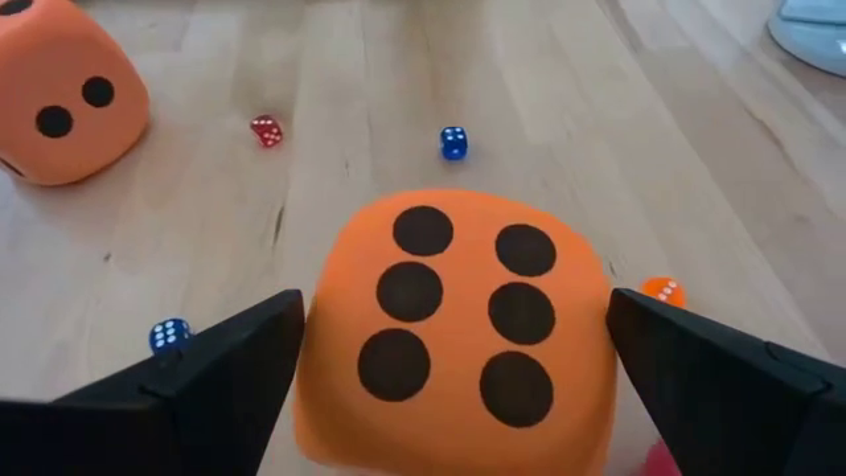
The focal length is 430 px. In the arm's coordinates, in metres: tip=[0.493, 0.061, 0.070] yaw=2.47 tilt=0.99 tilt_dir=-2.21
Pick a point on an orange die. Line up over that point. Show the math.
Orange die: at (455, 329)
Where the gripper would land: (462, 308)
Gap right in the image ~ -0.002 m
Gap up in the image ~ -0.008 m
Image right, in the arm's axes = (cos(yaw), sin(yaw)) = (cos(2.47), sin(2.47)) = (-0.783, 0.622)
Image up, in the arm's axes = (-sin(yaw), cos(yaw)) = (-0.622, -0.783)
Move = gap right * image right + gap up * image up = -0.002 * (-0.783, 0.622) + (-0.008) * (-0.622, -0.783) = (0.007, 0.005) m
Target = tip + move = (0.493, 0.061) + (0.007, 0.005) = (0.500, 0.066) m
Length of the move = sqrt(0.007**2 + 0.005**2) = 0.009 m
Lined up already (within 0.02 m)? 0.009 < 0.02, so yes
